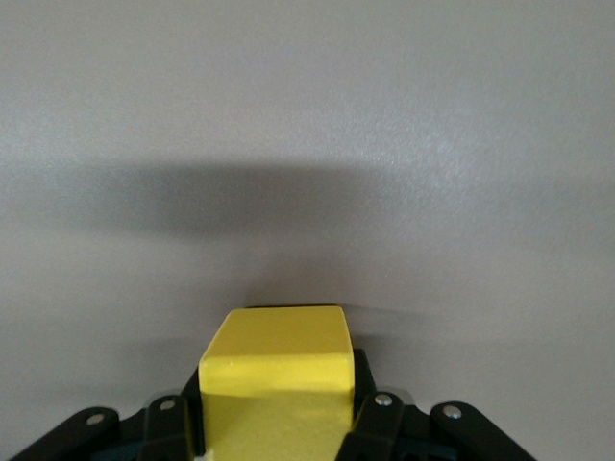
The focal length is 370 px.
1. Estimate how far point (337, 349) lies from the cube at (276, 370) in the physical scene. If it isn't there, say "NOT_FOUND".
2.1 centimetres.
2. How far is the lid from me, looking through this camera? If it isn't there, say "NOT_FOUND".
NOT_FOUND
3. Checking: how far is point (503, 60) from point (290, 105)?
8.7 centimetres.
